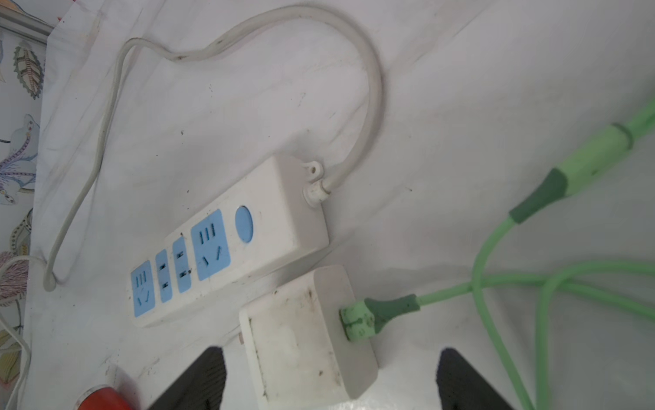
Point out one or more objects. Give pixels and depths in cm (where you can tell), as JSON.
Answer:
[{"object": "white charger block", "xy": [308, 342], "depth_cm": 12.9}, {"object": "light green cable", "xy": [512, 280]}]

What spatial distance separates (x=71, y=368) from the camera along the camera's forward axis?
1.211 feet

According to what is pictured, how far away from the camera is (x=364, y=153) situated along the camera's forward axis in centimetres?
15.8

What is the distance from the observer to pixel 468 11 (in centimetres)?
13.4

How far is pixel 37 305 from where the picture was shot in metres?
0.465

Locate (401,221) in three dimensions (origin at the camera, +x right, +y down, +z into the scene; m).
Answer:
(0.037, 0.008, 0.144)

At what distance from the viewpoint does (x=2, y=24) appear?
54.5cm

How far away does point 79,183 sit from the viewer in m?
0.401

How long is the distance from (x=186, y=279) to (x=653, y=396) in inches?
8.82

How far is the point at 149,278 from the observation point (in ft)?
0.729

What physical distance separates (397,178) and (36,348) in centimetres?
61.6

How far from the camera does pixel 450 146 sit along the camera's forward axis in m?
0.134

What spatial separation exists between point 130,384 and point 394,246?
0.299 meters

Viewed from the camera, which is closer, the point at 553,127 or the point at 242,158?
the point at 553,127

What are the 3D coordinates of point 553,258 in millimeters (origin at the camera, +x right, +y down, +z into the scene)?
(86, 19, 110)

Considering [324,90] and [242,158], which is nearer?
[324,90]

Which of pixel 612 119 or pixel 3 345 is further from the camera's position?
pixel 3 345

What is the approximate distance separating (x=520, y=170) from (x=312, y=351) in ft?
0.370
